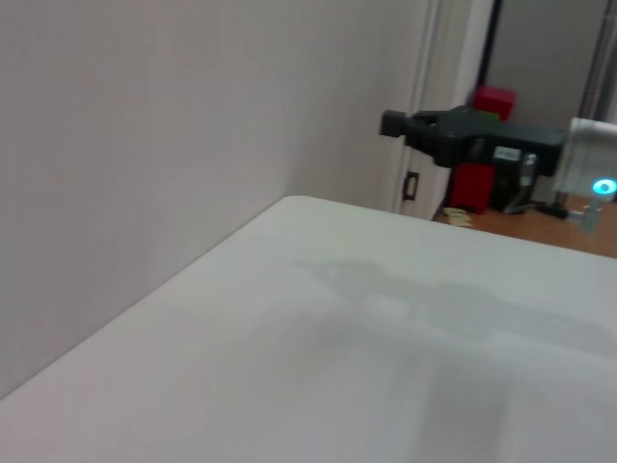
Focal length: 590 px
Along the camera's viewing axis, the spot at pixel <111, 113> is 17.0 in out.
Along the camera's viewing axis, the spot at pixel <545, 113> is 113.6 in out.
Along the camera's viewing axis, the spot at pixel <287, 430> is 15.2 in out.
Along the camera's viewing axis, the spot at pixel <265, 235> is 26.4 in out.
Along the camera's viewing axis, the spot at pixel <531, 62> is 111.2 in out.
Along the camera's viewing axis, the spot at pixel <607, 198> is 16.7 in out.
